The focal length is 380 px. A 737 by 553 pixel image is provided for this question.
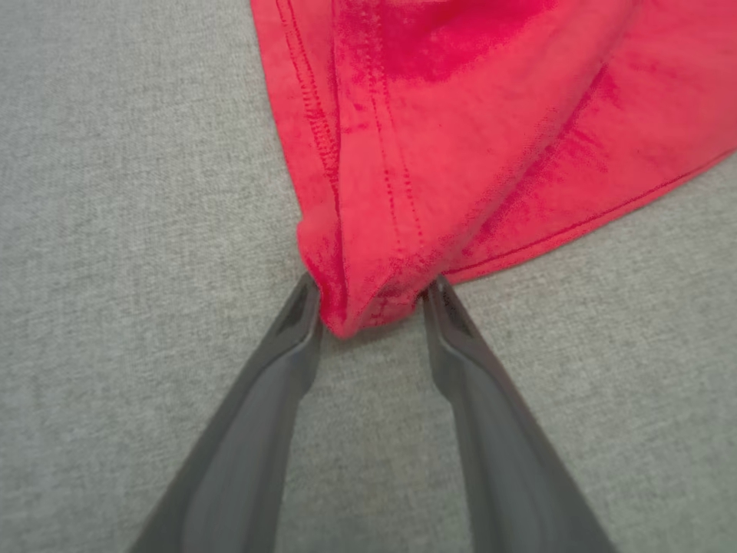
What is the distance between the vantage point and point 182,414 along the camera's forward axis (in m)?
0.094

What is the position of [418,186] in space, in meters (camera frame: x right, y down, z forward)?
(0.016, -0.029, 0.121)

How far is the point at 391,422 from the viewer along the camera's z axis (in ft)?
0.322

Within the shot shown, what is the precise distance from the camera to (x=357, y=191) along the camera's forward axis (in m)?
0.118

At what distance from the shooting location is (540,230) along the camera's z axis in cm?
12.1

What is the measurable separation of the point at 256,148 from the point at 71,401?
0.091 meters

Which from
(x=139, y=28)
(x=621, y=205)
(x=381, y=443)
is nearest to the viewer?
(x=381, y=443)

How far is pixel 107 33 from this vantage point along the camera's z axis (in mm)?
152

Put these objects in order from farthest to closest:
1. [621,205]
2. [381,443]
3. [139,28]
[139,28]
[621,205]
[381,443]

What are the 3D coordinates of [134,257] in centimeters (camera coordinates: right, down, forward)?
(-6.9, -0.6, 10.8)

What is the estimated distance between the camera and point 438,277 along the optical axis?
0.104m

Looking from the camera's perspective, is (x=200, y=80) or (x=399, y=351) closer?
(x=399, y=351)

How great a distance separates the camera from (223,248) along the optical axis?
0.363ft

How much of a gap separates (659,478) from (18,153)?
22.5 cm

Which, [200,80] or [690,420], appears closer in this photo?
[690,420]

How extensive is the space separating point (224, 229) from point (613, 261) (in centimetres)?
12.1

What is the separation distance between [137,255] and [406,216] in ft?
0.265

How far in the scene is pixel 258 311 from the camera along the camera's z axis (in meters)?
0.104

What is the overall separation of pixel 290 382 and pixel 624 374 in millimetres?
94

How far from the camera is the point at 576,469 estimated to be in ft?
0.328

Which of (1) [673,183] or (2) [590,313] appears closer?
(2) [590,313]

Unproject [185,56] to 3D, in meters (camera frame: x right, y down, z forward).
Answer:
(-0.074, -0.089, 0.145)

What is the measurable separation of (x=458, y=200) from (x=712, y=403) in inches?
3.77
